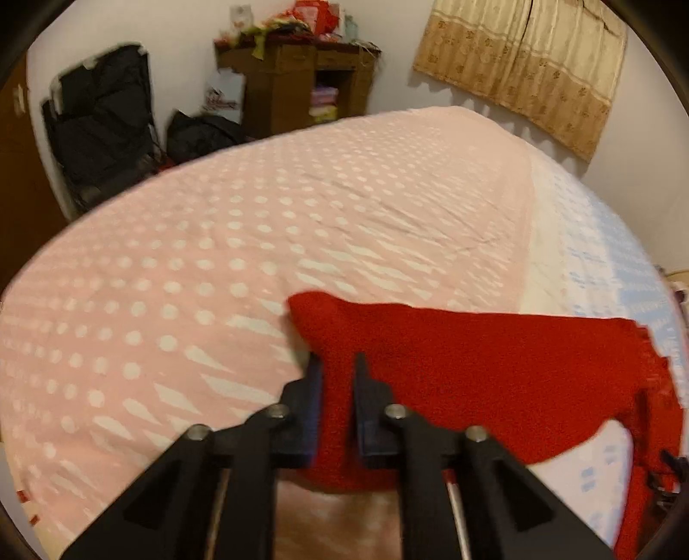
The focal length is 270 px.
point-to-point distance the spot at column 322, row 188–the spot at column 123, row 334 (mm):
191
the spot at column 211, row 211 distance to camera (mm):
177
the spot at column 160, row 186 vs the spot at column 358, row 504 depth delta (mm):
108
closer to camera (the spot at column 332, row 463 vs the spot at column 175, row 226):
spot at column 332, row 463
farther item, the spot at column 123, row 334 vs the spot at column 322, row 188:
spot at column 322, row 188
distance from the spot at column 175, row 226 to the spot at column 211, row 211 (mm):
31
